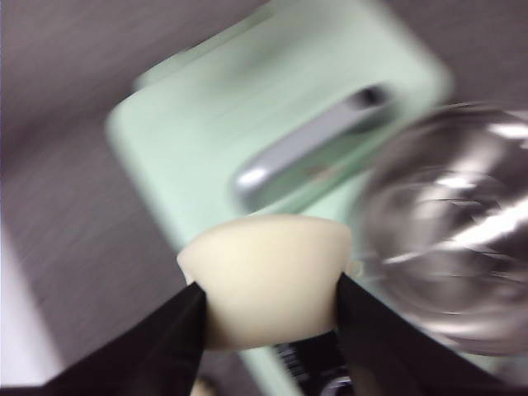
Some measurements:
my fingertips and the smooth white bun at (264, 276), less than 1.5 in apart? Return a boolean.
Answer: True
